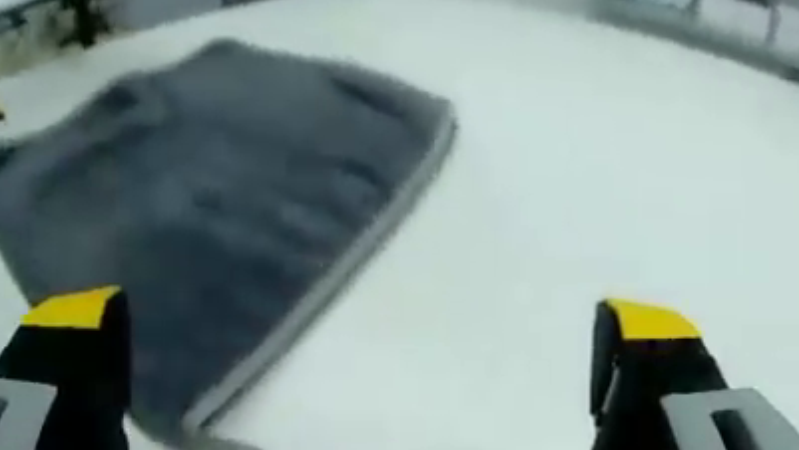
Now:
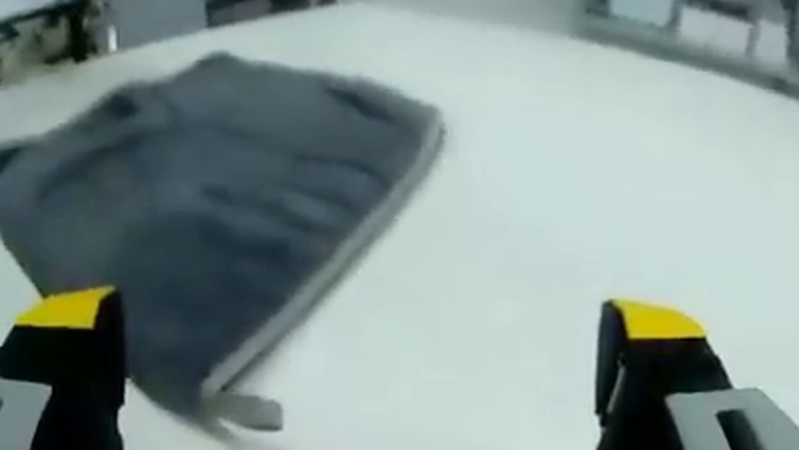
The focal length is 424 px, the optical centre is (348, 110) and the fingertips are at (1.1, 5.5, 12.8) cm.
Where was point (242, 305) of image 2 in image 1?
[231, 327]
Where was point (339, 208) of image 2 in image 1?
[339, 215]
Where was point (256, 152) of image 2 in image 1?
[254, 151]
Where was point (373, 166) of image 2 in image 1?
[378, 167]
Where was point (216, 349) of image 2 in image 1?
[201, 378]
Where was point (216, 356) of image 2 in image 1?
[201, 386]
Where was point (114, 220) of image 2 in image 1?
[107, 225]
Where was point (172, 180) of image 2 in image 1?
[168, 181]
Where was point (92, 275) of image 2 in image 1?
[88, 282]
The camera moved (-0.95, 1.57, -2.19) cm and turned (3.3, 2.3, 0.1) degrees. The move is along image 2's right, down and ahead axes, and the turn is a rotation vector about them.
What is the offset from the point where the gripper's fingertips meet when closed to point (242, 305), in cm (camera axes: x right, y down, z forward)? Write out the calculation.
In image 1: (231, 327)
Lens distortion: too large to triangulate
Estimated depth ≈ 19.0 cm
Right of the camera ≈ -5.3 cm
Down from the camera ≈ 9.7 cm
Offset = (right, down, depth) - fingertips = (-5.3, 9.7, 19.0) - (1.1, 5.5, 12.8) = (-6.4, 4.2, 6.2) cm
Would closing now pinch that exact spot? no
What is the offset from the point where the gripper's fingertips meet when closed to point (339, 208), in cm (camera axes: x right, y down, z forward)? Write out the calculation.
In image 1: (339, 215)
Lens distortion: small
Without the rotation = (339, 215) rotated by (-3.3, -2.3, -0.1) degrees = (322, 242)
Shift in y = 242 - 208 = 34 px
Pixels from centre = 242 - 110 = 132 px
Depth = (focal length · move down - pixels from centre · move ahead) / shift = (424 · 1.57 - 132 · (-2.19)) / 34 = (665.68 - (-289.08)) / 34 = 954.76 / 34 = 28.1 cm
Right of the camera = (x - centre x) · depth / focal length = (339 - 348) · 28.1 / 424 = -0.6 cm
Down from the camera = (y - centre y) · depth / focal length = (208 - 110) · 28.1 / 424 = 6.5 cm
Offset = (right, down, depth) - fingertips = (-0.6, 6.5, 28.1) - (1.1, 5.5, 12.8) = (-1.7, 1.0, 15.3) cm
Would closing now pinch that exact spot? no
